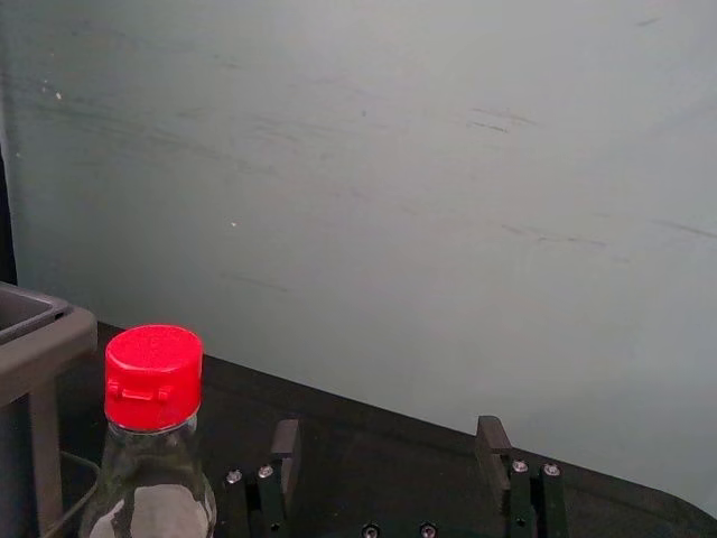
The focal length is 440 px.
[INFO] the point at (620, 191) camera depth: 57 centimeters
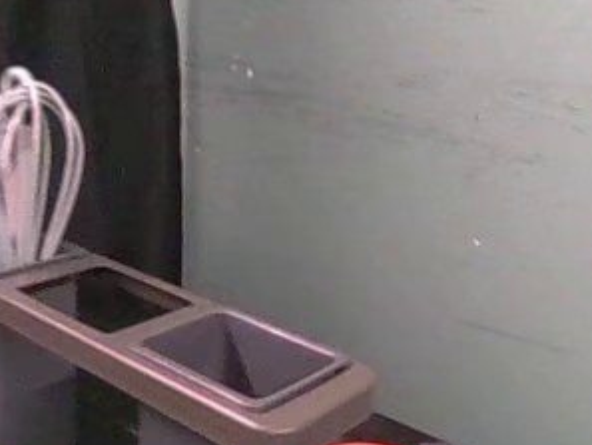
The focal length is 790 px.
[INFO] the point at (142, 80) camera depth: 97 centimeters
